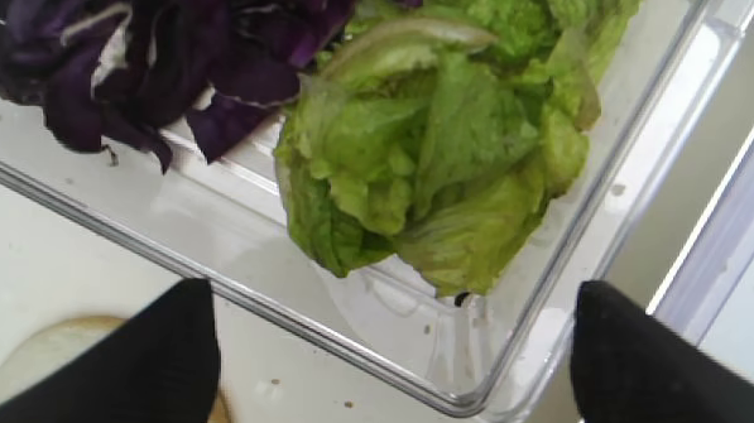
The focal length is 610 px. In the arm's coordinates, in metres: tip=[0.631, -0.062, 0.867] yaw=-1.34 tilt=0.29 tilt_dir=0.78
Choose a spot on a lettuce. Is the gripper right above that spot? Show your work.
Lettuce: pixel (445, 153)
Where the gripper would land: (428, 236)
Gap right in the image ≈ 0.006 m
Gap up in the image ≈ 0.028 m
Image right, in the arm's axes = (cos(yaw), sin(yaw)) = (cos(-1.34), sin(-1.34)) = (0.229, -0.973)
Image up, in the arm's axes = (-sin(yaw), cos(yaw)) = (0.973, 0.229)
Move = gap right × image right + gap up × image up = 0.006 × (0.229, -0.973) + 0.028 × (0.973, 0.229) = (0.029, 0.001) m
Target = tip + move = (0.631, -0.062) + (0.029, 0.001) = (0.660, -0.061) m
Length of the move = √(0.029² + 0.001²) = 0.029 m
Lined up (within 0.02 m)? 0.029 ≥ 0.02, so no
